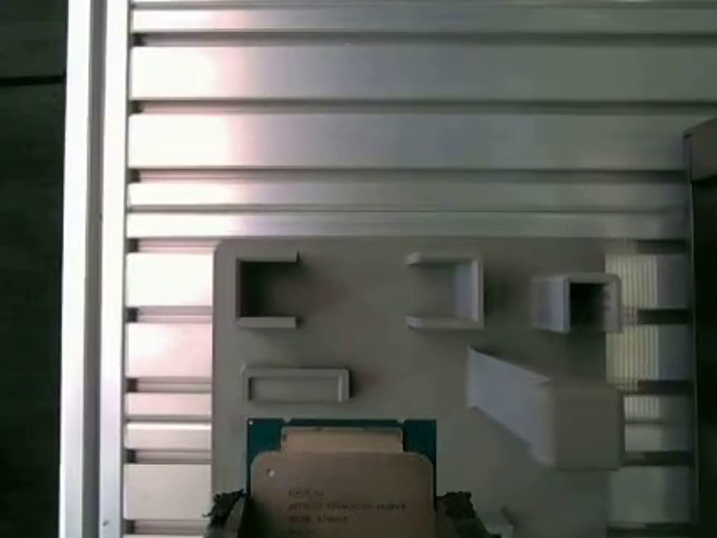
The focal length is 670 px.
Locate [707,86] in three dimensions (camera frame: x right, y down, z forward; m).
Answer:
(0.199, -0.105, 0.393)

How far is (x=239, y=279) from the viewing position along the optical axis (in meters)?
0.328

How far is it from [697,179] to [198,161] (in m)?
0.273

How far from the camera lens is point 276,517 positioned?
152 millimetres

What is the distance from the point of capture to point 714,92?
0.393 meters

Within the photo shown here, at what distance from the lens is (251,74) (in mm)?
376

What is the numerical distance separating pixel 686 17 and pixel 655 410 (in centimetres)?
22.5

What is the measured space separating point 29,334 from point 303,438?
116.2 cm

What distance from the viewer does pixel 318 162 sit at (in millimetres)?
377

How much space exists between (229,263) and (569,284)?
0.586 ft

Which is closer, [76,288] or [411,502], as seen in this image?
[411,502]

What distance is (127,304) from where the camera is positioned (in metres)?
0.368

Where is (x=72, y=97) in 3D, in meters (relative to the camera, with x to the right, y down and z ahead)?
(-0.165, -0.099, 0.368)

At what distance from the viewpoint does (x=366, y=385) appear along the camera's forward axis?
14.53 inches

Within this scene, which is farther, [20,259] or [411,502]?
[20,259]

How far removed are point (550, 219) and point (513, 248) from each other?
2.8cm

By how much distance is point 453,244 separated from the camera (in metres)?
0.377

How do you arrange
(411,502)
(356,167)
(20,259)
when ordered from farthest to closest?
1. (20,259)
2. (356,167)
3. (411,502)

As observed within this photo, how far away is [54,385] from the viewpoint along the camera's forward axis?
3.808ft

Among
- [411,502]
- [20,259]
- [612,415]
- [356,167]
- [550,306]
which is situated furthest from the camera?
[20,259]

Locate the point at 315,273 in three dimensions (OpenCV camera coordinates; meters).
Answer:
(-0.025, 0.002, 0.370)

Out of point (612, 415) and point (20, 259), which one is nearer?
point (612, 415)

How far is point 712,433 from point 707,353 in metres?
0.043
